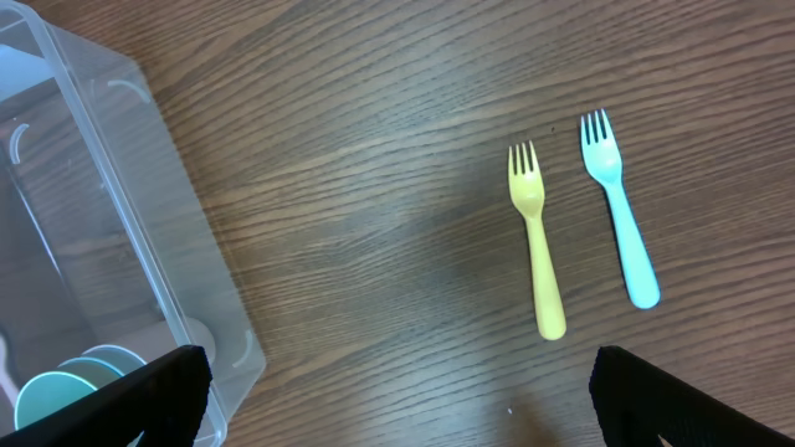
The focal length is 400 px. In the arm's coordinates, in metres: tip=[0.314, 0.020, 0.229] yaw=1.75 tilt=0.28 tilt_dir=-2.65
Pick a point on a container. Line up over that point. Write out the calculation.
Container: at (114, 268)
Spot straight below the gripper: (421, 218)
Error right in the picture ≈ -0.283 m
Error up in the picture ≈ -0.054 m
Picture right, in the arm's axes = (cos(yaw), sin(yaw)) = (cos(1.75), sin(1.75)) = (-0.178, 0.984)
Picture up, in the arm's axes = (-sin(yaw), cos(yaw)) = (-0.984, -0.178)
Move = error right × picture right + error up × picture up = -0.283 × (-0.178, 0.984) + (-0.054) × (-0.984, -0.178) = (0.104, -0.269) m
Target = tip + move = (0.314, 0.020) + (0.104, -0.269) = (0.418, -0.249) m
Distance to move = √(0.104² + (-0.269)²) = 0.288 m
Lined up to begin with (within 0.02 m)? 0.288 ≥ 0.02, so no
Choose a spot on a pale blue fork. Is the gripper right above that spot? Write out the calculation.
Pale blue fork: at (598, 138)
Spot straight below the gripper: (421, 218)
Error right in the picture ≈ 0.131 m
Error up in the picture ≈ 0.064 m
Picture right, in the arm's axes = (cos(yaw), sin(yaw)) = (cos(1.75), sin(1.75)) = (-0.178, 0.984)
Picture up, in the arm's axes = (-sin(yaw), cos(yaw)) = (-0.984, -0.178)
Move = error right × picture right + error up × picture up = 0.131 × (-0.178, 0.984) + 0.064 × (-0.984, -0.178) = (-0.086, 0.118) m
Target = tip + move = (0.314, 0.020) + (-0.086, 0.118) = (0.228, 0.138) m
Distance to move = √((-0.086)² + 0.118²) = 0.146 m
Lined up (within 0.02 m)? 0.146 ≥ 0.02, so no
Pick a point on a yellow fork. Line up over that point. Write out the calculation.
Yellow fork: at (526, 184)
Spot straight below the gripper: (421, 218)
Error right in the picture ≈ 0.080 m
Error up in the picture ≈ 0.029 m
Picture right, in the arm's axes = (cos(yaw), sin(yaw)) = (cos(1.75), sin(1.75)) = (-0.178, 0.984)
Picture up, in the arm's axes = (-sin(yaw), cos(yaw)) = (-0.984, -0.178)
Move = error right × picture right + error up × picture up = 0.080 × (-0.178, 0.984) + 0.029 × (-0.984, -0.178) = (-0.043, 0.074) m
Target = tip + move = (0.314, 0.020) + (-0.043, 0.074) = (0.271, 0.094) m
Distance to move = √((-0.043)² + 0.074²) = 0.086 m
Lined up to begin with (within 0.02 m)? 0.086 ≥ 0.02, so no
